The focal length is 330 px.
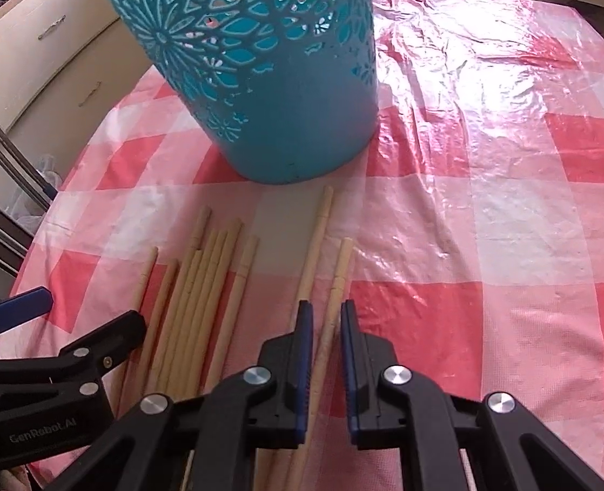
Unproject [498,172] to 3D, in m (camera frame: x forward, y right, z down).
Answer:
(0.141, 0.097, -0.036)

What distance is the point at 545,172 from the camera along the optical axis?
132 mm

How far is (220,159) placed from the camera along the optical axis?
0.206m

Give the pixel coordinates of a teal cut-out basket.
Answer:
(263, 58)

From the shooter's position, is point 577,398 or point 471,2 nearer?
point 577,398

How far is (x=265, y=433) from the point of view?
0.225 ft

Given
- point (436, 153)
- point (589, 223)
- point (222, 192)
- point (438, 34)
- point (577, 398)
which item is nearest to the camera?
point (577, 398)

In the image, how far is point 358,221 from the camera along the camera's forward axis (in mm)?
152

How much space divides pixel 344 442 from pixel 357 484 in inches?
0.68

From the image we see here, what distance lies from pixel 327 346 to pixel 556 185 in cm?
13.4

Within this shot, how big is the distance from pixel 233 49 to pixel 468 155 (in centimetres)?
12.4

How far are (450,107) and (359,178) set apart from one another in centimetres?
7.7

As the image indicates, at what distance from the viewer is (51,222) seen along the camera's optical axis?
237 mm

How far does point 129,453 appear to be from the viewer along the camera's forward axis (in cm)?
5.7

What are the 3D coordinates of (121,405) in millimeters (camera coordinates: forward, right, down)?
(135, -92, 81)

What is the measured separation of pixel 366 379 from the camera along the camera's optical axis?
79 mm

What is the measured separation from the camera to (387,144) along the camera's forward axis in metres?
0.171

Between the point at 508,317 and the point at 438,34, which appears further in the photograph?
the point at 438,34
